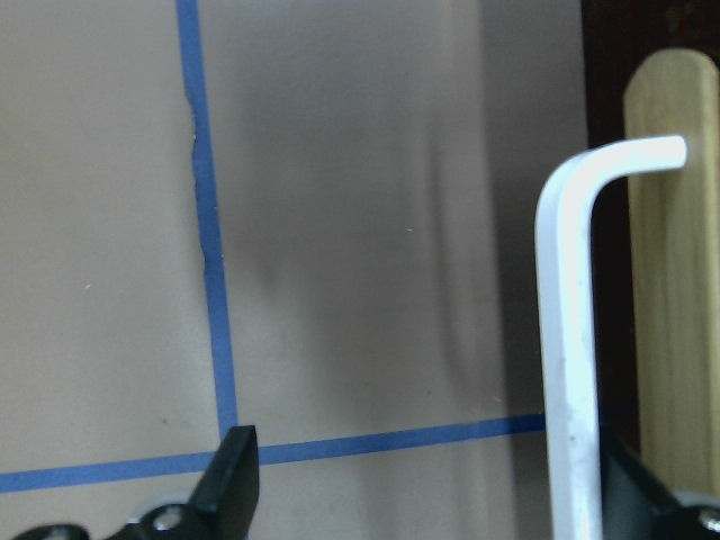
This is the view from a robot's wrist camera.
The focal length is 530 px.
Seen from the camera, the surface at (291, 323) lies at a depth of 28.1 centimetres.
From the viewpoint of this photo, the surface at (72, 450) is 27.0 centimetres away.
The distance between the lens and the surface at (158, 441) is 27.6 centimetres.
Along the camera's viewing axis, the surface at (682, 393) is 15.1 centimetres out.
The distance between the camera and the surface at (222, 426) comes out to 28.1 centimetres.
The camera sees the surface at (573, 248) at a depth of 13.7 centimetres.
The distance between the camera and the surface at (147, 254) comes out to 26.5 centimetres.
